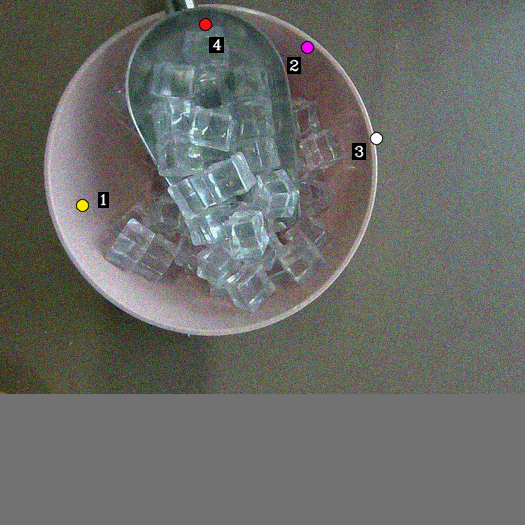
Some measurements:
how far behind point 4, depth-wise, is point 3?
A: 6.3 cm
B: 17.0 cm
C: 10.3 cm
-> C
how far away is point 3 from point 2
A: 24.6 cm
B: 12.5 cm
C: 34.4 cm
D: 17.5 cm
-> B
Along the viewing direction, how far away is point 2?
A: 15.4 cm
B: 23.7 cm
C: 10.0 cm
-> B
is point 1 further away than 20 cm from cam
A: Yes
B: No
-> A
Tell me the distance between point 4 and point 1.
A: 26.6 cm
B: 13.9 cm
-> B
